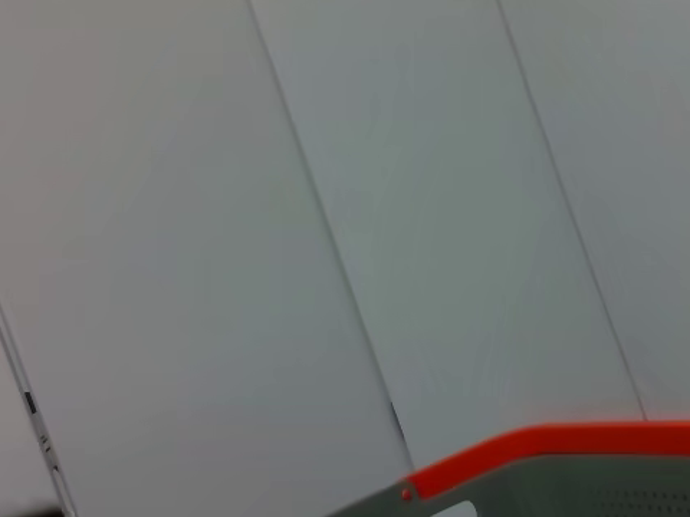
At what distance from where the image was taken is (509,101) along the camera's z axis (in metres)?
0.677

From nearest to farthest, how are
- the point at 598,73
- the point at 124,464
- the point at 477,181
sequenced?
the point at 598,73 → the point at 477,181 → the point at 124,464

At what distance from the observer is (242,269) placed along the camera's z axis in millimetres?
931

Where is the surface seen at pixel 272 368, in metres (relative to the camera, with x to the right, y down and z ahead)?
(-0.077, 0.117, 0.927)

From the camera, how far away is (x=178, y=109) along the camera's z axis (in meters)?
0.934

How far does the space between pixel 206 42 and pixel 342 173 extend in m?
0.208

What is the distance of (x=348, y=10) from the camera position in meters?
0.831

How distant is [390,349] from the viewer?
3.063ft

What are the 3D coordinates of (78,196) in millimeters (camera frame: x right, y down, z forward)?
(-266, -62, 886)

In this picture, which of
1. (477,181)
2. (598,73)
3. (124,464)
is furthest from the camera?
(124,464)

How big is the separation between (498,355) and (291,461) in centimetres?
27.6

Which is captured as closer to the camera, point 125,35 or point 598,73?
point 598,73

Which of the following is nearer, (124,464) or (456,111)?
(456,111)

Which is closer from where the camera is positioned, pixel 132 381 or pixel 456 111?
pixel 456 111

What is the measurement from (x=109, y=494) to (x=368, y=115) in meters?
0.448

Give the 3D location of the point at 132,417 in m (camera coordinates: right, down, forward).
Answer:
(-0.211, 0.159, 0.873)

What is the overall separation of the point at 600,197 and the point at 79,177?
524 mm

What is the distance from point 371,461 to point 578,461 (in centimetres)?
31.2

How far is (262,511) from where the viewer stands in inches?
35.56

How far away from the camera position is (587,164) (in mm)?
622

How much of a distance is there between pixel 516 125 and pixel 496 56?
2.16 inches

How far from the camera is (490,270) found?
2.468 feet

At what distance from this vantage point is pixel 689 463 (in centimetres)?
58.1
